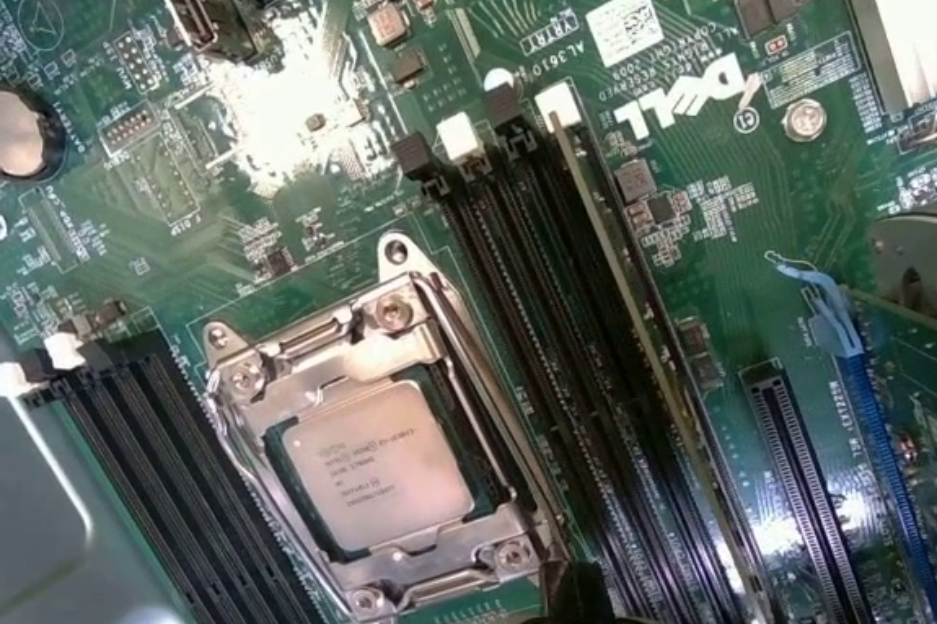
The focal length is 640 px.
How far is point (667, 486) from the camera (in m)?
0.156
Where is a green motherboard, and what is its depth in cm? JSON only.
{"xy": [230, 189], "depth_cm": 15.7}
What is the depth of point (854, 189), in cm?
13.3
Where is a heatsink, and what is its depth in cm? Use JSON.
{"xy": [936, 38], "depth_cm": 11.3}
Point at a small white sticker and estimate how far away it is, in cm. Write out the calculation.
Position in the image: (624, 25)
Edges: (595, 39), (654, 12)
Span in pixels = sqrt((654 - 595)**2 + (39 - 12)**2) = 65 px
Real span ~ 1.3 cm
Depth = focal length * real span / span in pixels = 640 * 1.3 / 65 = 12.8 cm
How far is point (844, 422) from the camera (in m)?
0.148
